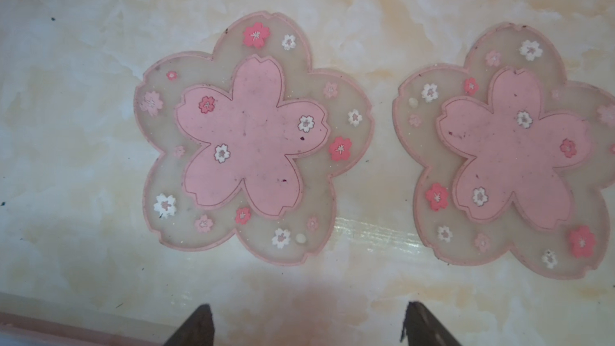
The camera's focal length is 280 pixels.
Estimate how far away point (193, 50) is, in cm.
18.6
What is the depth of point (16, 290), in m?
0.166
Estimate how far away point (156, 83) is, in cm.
18.2
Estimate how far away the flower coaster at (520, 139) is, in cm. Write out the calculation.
Actual span: about 14.8 cm
Edge pixels: (495, 258), (528, 27)
Apparent span = sqrt((528 - 495)^2 + (258 - 27)^2) = 233 px
Depth = focal length * actual span / apparent span = 280 * 14.8 / 233 = 17.8 cm
